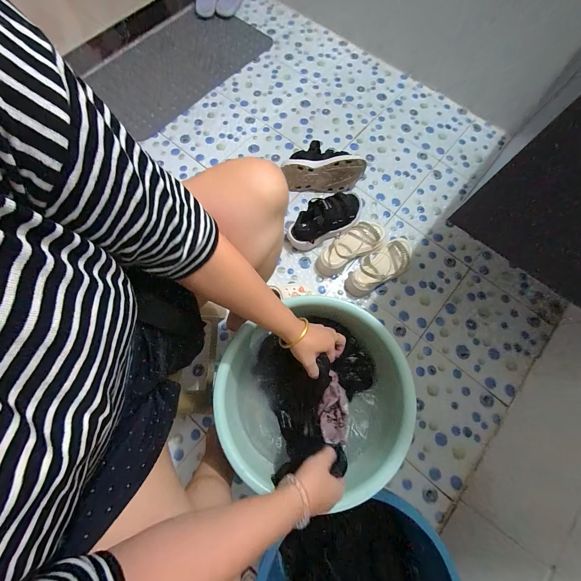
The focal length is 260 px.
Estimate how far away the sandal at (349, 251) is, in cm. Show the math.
Edges: (315, 270), (380, 227)
Physical size across the line of sight ≈ 25.0 cm
Apparent size = √((380 − 315)² + (270 − 227)²) = 78 px
Distance = focal length × physical size ÷ apparent size = 260 × 25.0 ÷ 78 = 83.3 cm
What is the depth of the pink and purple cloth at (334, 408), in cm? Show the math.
Edges: (333, 370), (333, 445)
Physical size across the line of sight ≈ 13.6 cm
Apparent size = 445 − 370 = 75 px
Distance = focal length × physical size ÷ apparent size = 260 × 13.6 ÷ 75 = 47.1 cm
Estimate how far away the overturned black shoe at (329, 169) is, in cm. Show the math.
Edges: (281, 165), (366, 167)
Physical size across the line of sight ≈ 29.4 cm
Apparent size = √((366 − 281)² + (167 − 165)²) = 85 px
Distance = focal length × physical size ÷ apparent size = 260 × 29.4 ÷ 85 = 89.9 cm
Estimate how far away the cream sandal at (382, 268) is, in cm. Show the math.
Edges: (344, 289), (411, 247)
Physical size across the line of sight ≈ 24.2 cm
Apparent size = √((411 − 344)² + (289 − 247)²) = 79 px
Distance = focal length × physical size ÷ apparent size = 260 × 24.2 ÷ 79 = 79.6 cm
